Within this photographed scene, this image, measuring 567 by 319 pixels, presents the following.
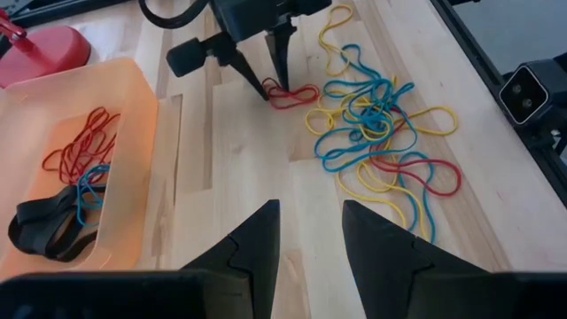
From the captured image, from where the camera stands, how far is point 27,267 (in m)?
0.305

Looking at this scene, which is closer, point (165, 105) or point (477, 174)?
point (477, 174)

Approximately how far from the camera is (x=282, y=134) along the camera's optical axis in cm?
33.0

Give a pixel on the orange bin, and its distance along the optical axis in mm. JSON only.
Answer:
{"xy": [36, 105], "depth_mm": 390}

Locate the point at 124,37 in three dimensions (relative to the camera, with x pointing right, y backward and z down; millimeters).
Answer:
(-277, -488, -214)

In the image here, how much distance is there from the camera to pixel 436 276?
0.054m

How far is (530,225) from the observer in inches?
9.36

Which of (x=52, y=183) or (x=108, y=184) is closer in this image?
(x=108, y=184)

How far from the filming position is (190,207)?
306 mm

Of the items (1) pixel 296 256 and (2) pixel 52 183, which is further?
(2) pixel 52 183

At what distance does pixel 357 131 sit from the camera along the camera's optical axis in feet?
1.018

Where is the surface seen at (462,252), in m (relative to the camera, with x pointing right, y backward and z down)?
(0.147, -0.238, 0.076)

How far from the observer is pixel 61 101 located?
391 millimetres

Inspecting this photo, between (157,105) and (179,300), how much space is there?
0.398 m

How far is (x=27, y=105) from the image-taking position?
0.384 metres

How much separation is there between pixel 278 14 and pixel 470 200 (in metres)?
0.245

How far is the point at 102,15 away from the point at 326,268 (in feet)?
1.983

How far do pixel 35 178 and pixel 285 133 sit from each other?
0.328 m
